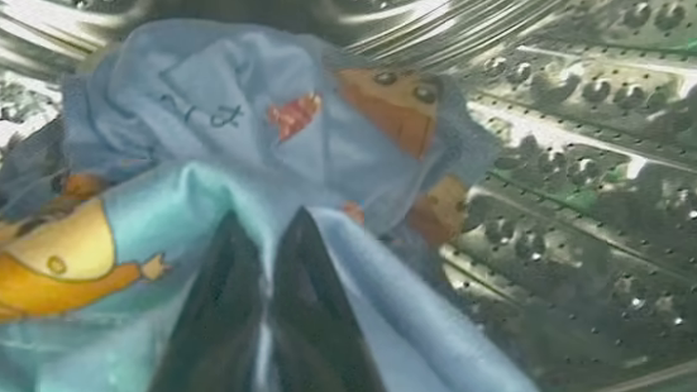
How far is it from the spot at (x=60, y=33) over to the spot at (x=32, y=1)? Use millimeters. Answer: ~24 millimeters
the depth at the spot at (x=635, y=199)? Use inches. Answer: ~11 inches
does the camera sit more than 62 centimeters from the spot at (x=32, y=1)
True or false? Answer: False
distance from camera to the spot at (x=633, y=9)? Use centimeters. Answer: ~32 centimeters
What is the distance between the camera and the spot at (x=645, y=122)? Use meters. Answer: ~0.30 meters
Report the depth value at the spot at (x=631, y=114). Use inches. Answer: ~12 inches
